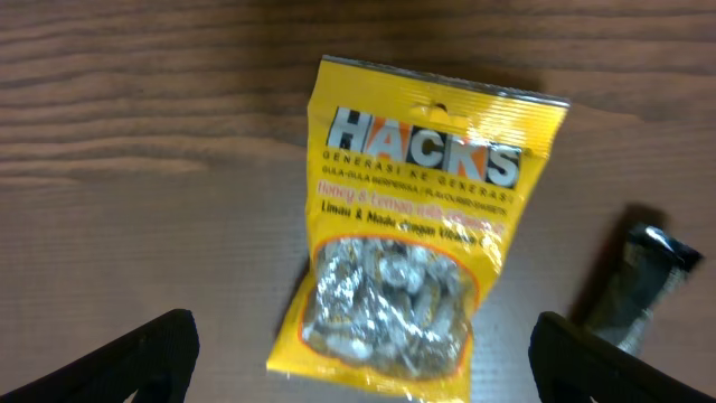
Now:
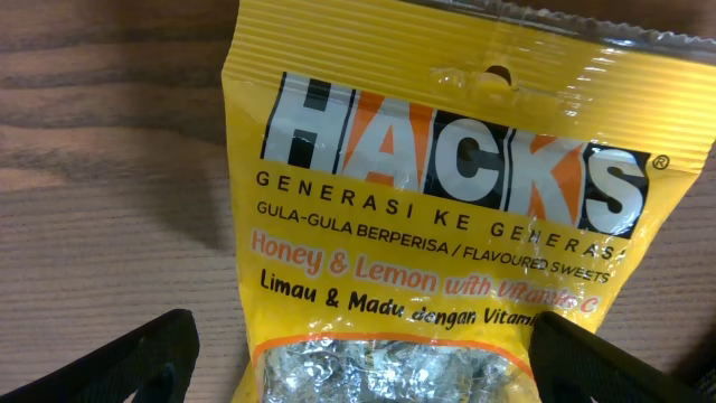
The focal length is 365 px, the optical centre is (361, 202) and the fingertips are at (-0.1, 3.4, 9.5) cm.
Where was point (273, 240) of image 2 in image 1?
[329, 185]
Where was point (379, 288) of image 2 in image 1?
[383, 209]
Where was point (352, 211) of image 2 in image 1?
[370, 170]
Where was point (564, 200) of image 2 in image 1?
[476, 168]
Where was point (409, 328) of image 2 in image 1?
[398, 233]
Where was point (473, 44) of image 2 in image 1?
[428, 95]
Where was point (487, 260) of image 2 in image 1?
[437, 196]
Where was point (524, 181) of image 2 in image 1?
[455, 158]
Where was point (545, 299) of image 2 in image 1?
[472, 223]
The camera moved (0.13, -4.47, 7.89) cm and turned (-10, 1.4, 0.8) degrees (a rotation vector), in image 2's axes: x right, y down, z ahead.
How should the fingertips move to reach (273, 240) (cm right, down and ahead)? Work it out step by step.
Match in image 1: (329, 185)
Lens distortion: small
With the camera's turn undone = (329, 185) rotated by (10, -1.4, -0.8) degrees = (318, 120)
Parallax in y = 120 − 240 = -120 px
Pixels from centre = 120 − 202 = -82 px
Depth = (focal length × move down − pixels from centre × move ahead) ÷ parallax = (365 × (-4.47) − (-82) × 7.89) ÷ (-120) = (-1631.55 − (-646.98)) ÷ (-120) = -984.57 ÷ (-120) = 8.2 cm
Right of the camera = (x − centre x) × depth ÷ focal length = (273 − 361) × 8.2 ÷ 365 = -2.0 cm
Down from the camera = (y − centre y) × depth ÷ focal length = (240 − 202) × 8.2 ÷ 365 = 0.9 cm
From the fingertips = (right, down, depth) − fingertips = (-2.0, 0.9, 8.2) − (-0.1, 3.4, 9.5) = (-1.9, -2.5, -1.3) cm
Is that point where the fingertips would close? no
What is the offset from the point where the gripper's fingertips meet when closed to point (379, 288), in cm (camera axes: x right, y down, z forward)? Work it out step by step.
Match in image 1: (383, 209)
Lens distortion: small
With the camera's turn undone = (383, 209) rotated by (10, -1.4, -0.8) degrees = (374, 145)
Parallax in y = 145 − 288 = -143 px
Pixels from centre = 145 − 202 = -57 px
Depth = (focal length × move down − pixels from centre × move ahead) ÷ parallax = (365 × (-4.47) − (-57) × 7.89) ÷ (-143) = (-1631.55 − (-449.73)) ÷ (-143) = -1181.82 ÷ (-143) = 8.3 cm
Right of the camera = (x − centre x) × depth ÷ focal length = (379 − 361) × 8.3 ÷ 365 = 0.4 cm
Down from the camera = (y − centre y) × depth ÷ focal length = (288 − 202) × 8.3 ÷ 365 = 2.0 cm
From the fingertips = (right, down, depth) − fingertips = (0.4, 2.0, 8.3) − (-0.1, 3.4, 9.5) = (0.5, -1.4, -1.2) cm
Is that point where the fingertips would close? no
